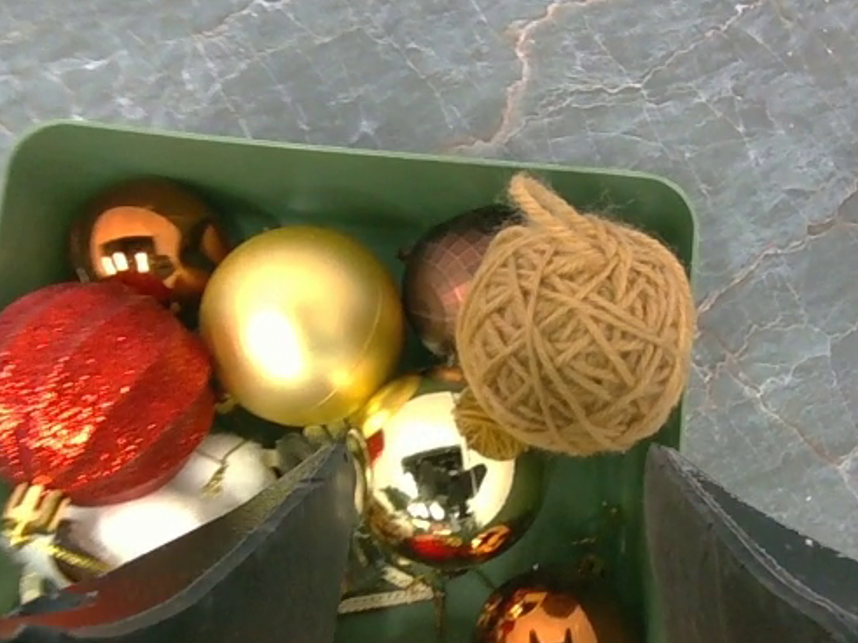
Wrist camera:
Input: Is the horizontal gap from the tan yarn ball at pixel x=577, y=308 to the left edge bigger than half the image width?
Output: yes
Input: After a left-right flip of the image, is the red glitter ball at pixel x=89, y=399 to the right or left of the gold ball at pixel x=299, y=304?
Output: right
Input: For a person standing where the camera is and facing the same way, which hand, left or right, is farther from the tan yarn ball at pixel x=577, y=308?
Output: left
